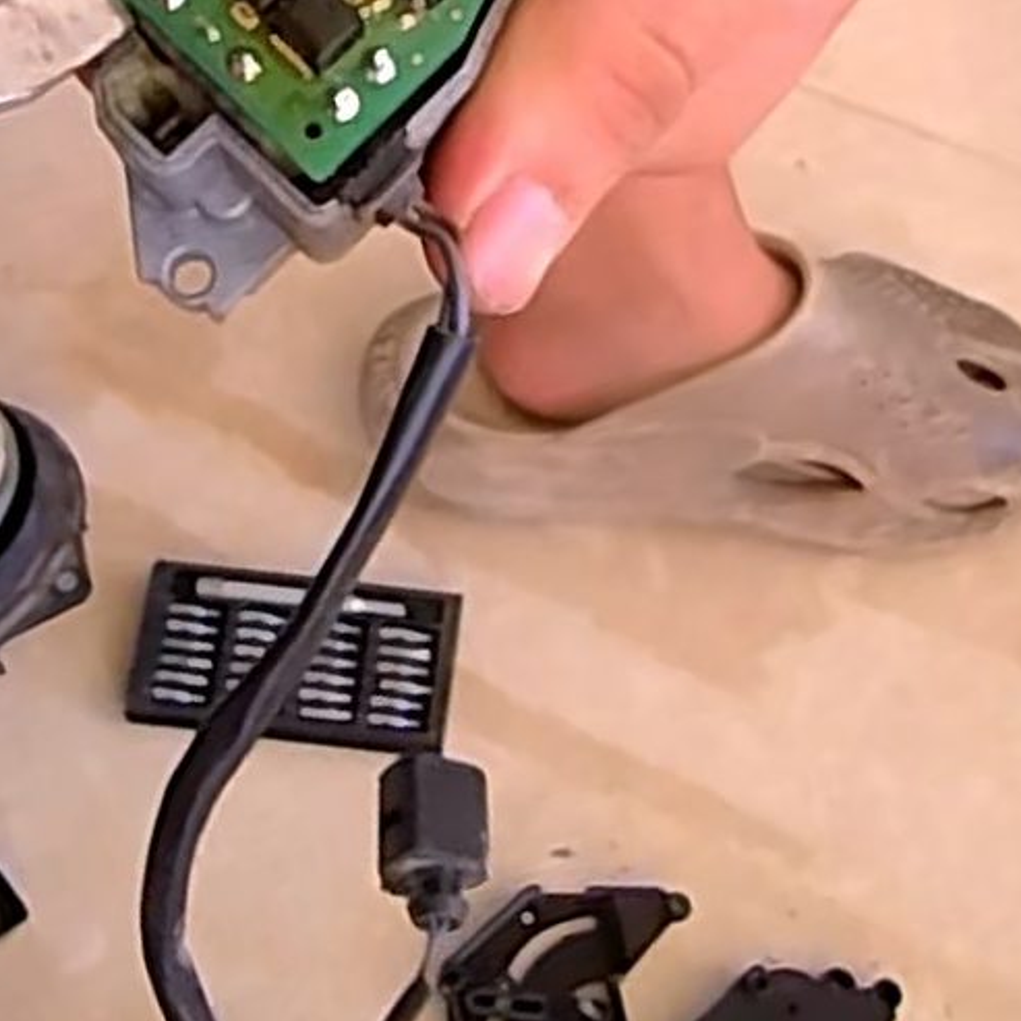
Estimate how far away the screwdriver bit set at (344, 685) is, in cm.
58.3
